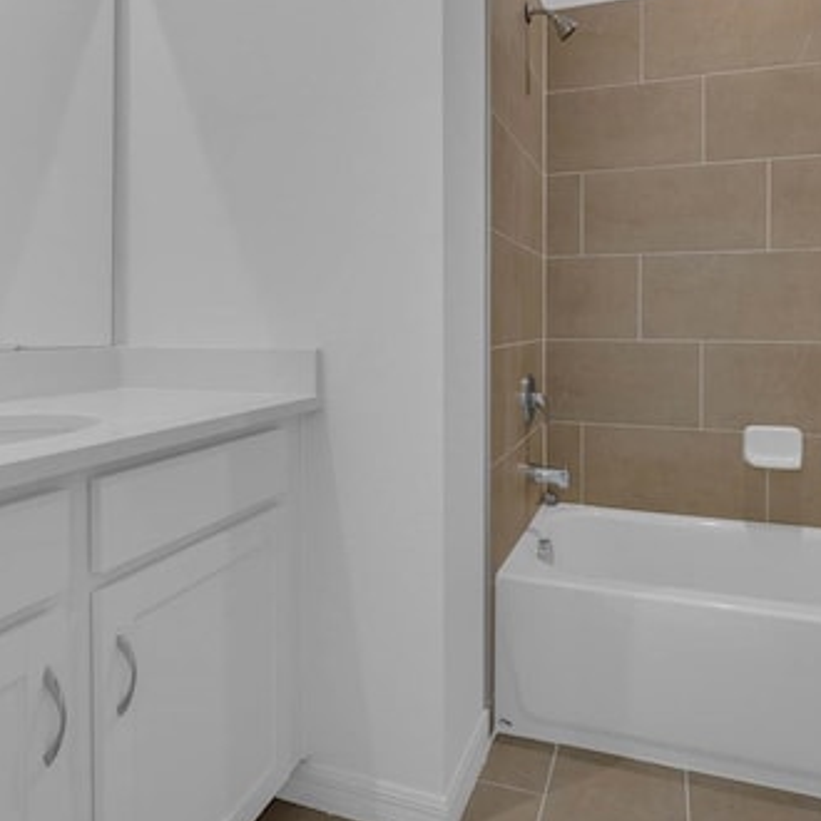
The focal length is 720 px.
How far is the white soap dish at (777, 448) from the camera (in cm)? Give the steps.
Edges: (741, 448), (804, 448)
True size ≈ 18.9 cm
Size in pixels = 804 − 741 = 63 px
Distance = focal length × true size ÷ size in pixels = 720 × 18.9 ÷ 63 = 216.0 cm
